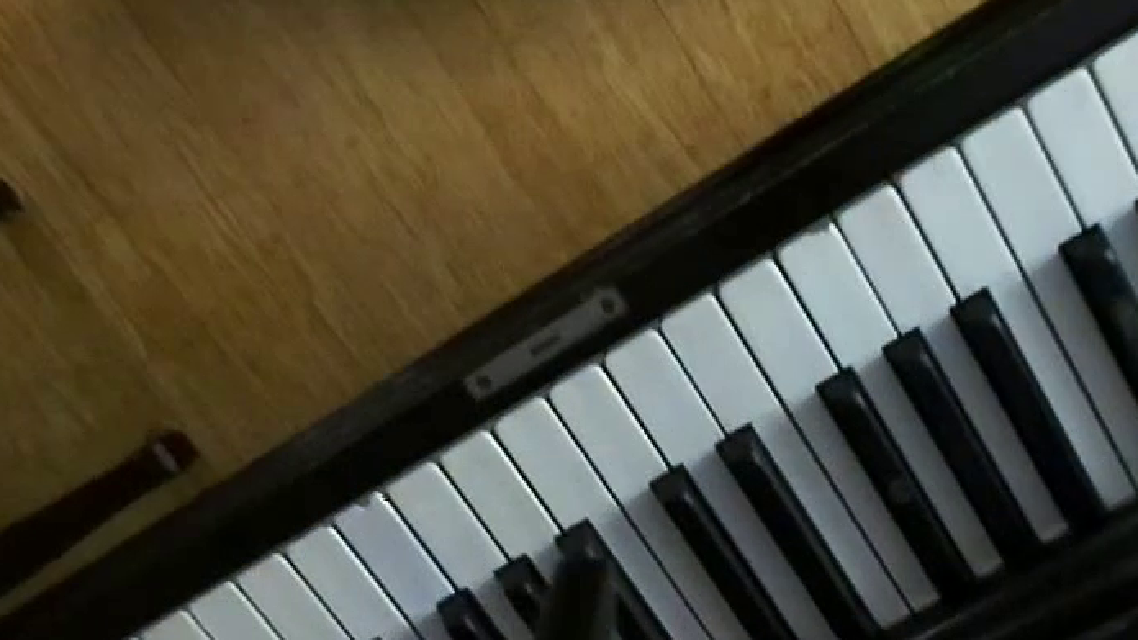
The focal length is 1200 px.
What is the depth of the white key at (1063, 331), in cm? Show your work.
True size ≈ 14.4 cm
Endpoints: (989, 123), (1124, 503)
Apparent size = √((1124 - 989)² + (503 - 123)²) = 403 px
Depth = focal length × true size / apparent size = 1200 × 14.4 / 403 = 42.9 cm
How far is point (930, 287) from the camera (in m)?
0.411
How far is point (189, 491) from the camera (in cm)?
124.6
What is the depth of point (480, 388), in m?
0.446
